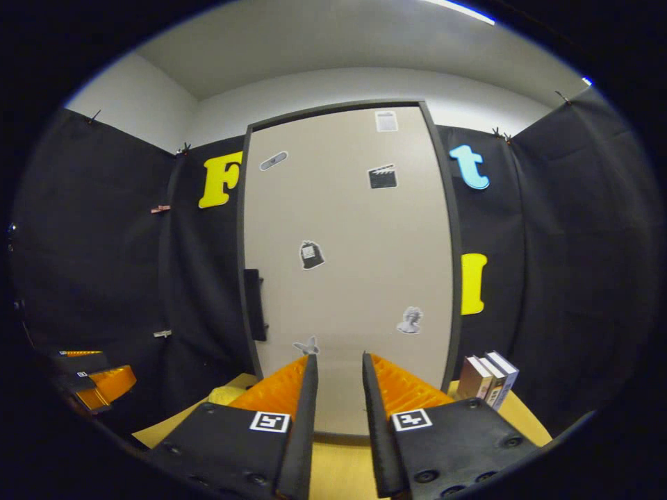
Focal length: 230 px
In camera coordinates, pixel (190,306) has a depth of 93.7 centimetres.
Relative to the camera, pixel (205,365) sits at a depth of 91.5 centimetres.
The straight-line distance between pixel (260,275) and pixel (190,306) is 85.2 centimetres.
Seen from the camera, pixel (264,227) lies at a depth of 39.4 centimetres.
